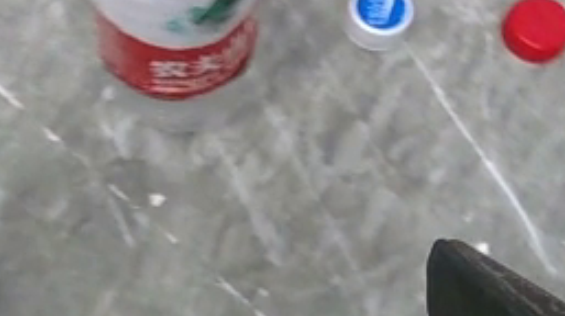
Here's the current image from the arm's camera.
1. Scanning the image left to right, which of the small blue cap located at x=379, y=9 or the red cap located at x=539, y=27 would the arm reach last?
The red cap.
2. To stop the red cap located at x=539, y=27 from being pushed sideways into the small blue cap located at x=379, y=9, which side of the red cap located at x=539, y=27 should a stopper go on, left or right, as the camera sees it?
Left.
